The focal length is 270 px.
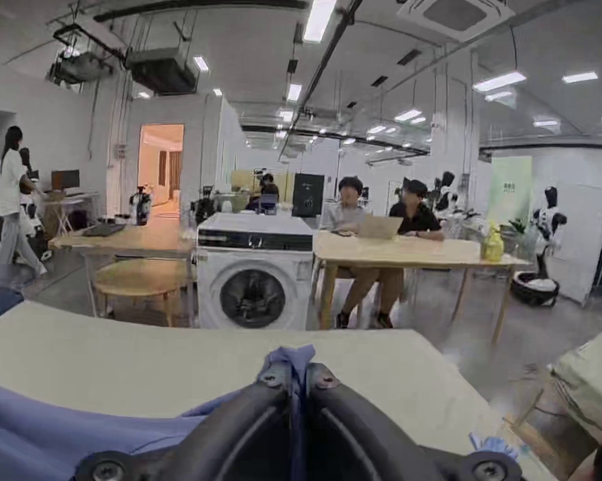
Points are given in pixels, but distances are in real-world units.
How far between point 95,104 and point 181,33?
10.276 ft

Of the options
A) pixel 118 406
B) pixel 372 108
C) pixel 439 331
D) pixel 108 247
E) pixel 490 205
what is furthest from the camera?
pixel 372 108

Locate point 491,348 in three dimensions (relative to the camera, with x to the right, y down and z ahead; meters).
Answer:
(1.607, 0.894, 1.747)

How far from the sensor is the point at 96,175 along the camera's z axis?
15.099 ft

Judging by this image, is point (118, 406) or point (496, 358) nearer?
point (118, 406)

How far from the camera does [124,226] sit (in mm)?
1639

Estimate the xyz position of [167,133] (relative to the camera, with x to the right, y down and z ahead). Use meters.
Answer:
(-3.231, -2.628, 5.628)

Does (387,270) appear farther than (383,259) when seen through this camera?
Yes

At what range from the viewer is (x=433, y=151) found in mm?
6009

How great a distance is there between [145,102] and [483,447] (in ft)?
23.767

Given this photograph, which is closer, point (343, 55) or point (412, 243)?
point (412, 243)

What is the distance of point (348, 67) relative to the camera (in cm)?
731.5

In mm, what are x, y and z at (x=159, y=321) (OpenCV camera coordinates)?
(-1081, 611, 1794)

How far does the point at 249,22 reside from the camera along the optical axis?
16.623 feet

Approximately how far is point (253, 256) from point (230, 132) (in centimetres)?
669.4

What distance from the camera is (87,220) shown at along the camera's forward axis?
440.0cm

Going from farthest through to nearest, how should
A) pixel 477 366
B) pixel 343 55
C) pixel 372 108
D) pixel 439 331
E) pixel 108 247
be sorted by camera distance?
1. pixel 372 108
2. pixel 343 55
3. pixel 439 331
4. pixel 477 366
5. pixel 108 247

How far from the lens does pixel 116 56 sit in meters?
3.640

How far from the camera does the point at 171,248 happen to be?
4.129ft

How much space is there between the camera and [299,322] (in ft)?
4.616

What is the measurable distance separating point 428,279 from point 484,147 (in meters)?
6.657

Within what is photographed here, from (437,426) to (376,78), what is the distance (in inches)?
388.27

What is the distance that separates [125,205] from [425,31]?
8279 millimetres
